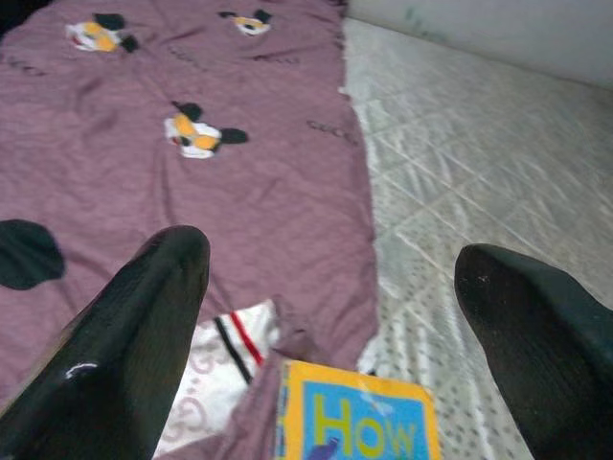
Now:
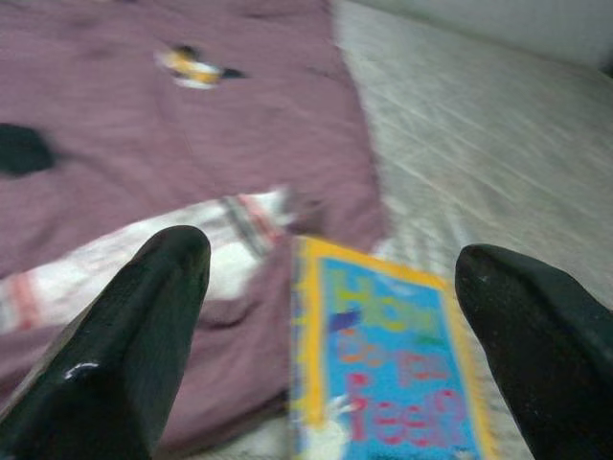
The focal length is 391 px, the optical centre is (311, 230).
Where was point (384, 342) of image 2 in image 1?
out of view
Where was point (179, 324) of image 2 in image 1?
on the gripper
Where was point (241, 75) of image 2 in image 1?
[243, 137]
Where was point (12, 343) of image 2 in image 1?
out of view
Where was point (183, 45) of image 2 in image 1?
[185, 103]
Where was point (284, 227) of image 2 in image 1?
[272, 349]
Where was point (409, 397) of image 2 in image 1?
out of view
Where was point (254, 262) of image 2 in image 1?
[242, 386]
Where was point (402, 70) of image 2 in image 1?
[409, 109]
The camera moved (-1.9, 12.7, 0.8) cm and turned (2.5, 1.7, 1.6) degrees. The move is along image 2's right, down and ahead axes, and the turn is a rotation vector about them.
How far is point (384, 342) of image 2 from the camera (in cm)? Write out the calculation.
Same point in image 1: out of view, so can't triangulate
Depth by eye ≈ 31.0 cm
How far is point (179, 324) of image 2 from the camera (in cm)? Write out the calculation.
Same point in image 1: it moves with the camera, so can't triangulate
Depth by eye ≈ 8.0 cm
